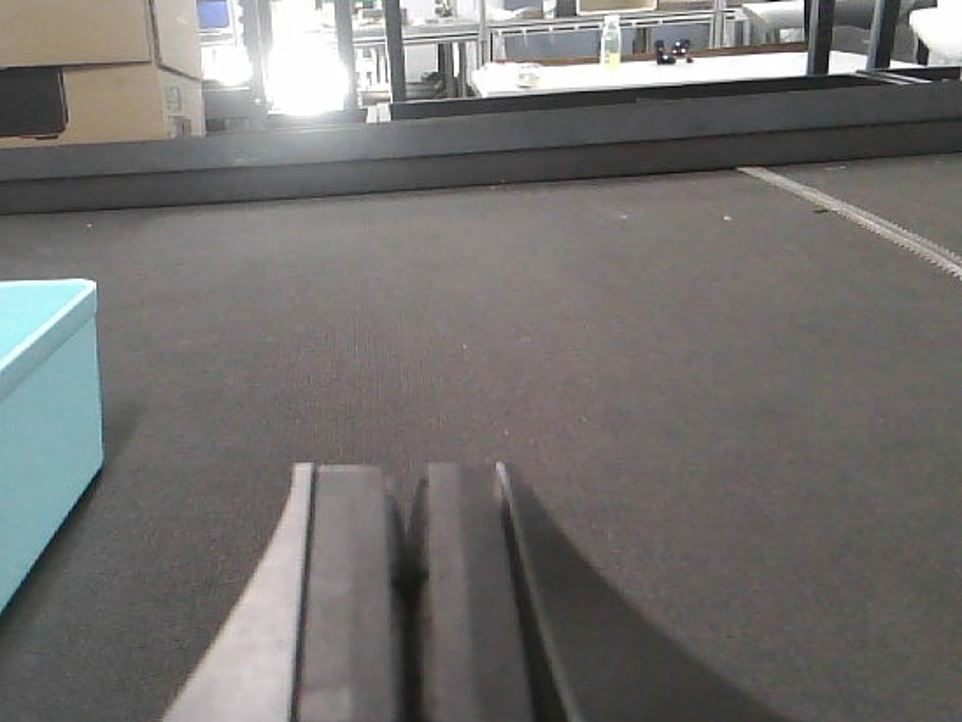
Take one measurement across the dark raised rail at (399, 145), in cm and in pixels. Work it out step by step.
Actual span ≈ 7.8 cm
Endpoints: (398, 121), (403, 190)
Span in pixels = √((403 - 398)² + (190 - 121)²) = 69 px
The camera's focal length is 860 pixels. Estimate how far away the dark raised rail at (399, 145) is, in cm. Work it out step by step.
Distance = focal length · actual span / span in pixels = 860 · 7.8 / 69 = 97.2 cm
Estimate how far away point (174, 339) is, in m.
0.605
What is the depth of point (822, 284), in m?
0.635
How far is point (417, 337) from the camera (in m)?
0.590
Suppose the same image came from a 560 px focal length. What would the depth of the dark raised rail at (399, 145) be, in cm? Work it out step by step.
Distance = focal length · actual span / span in pixels = 560 · 7.8 / 69 = 63.3 cm
